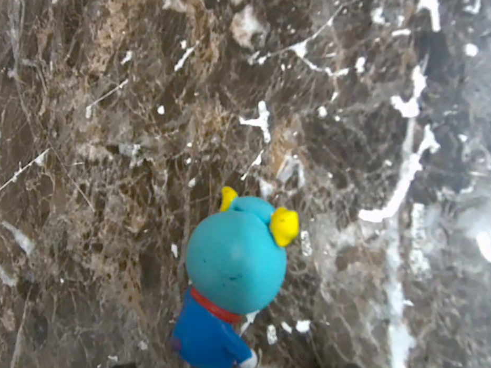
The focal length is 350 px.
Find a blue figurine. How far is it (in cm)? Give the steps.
Pixel: (235, 256)
Edges: (187, 269), (274, 297)
Apparent size = √((274 - 187)² + (297 - 269)²) = 91 px
Physical size ≈ 2.5 cm
Distance from the camera = focal length · physical size / apparent size = 350 · 2.5 / 91 = 9.6 cm
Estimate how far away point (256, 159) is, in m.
0.123
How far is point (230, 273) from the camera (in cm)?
9.4
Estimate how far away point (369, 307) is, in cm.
10.5
